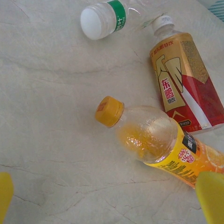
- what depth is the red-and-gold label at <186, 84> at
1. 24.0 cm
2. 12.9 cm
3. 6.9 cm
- 1. 24.0 cm
